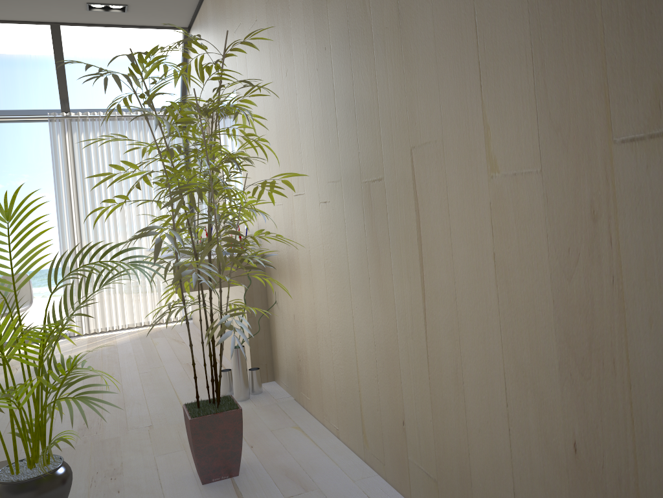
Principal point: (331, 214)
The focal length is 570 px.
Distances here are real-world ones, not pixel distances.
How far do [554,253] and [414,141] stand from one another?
0.62 meters

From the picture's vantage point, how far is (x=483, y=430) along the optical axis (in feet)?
4.96

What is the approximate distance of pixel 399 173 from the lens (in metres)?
1.82

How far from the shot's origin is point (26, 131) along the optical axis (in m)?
14.5

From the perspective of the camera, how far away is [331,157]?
2.34 m

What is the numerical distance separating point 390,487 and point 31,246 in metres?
14.6

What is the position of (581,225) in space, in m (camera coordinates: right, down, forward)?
(0.50, 0.02, 1.15)

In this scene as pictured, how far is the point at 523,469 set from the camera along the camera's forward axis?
137 centimetres

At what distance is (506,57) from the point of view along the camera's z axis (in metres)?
1.31

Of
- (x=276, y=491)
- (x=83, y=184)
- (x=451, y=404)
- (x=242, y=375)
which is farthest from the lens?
(x=83, y=184)

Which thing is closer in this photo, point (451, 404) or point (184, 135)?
point (451, 404)

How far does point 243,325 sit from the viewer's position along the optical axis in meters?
2.08

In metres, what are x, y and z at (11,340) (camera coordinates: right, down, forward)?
(-1.06, 0.42, 1.89)

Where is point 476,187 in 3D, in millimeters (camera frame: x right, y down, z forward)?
(369, -70, 1453)

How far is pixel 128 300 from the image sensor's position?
5.52 metres

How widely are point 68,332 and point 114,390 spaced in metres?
2.07

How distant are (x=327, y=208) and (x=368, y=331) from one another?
1.84ft

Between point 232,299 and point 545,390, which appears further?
point 232,299

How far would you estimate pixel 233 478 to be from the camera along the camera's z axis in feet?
7.27

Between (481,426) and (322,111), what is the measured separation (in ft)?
4.53

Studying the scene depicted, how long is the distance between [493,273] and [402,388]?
68cm

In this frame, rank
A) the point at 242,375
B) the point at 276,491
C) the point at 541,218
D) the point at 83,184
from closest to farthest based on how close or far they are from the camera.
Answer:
the point at 541,218
the point at 276,491
the point at 242,375
the point at 83,184
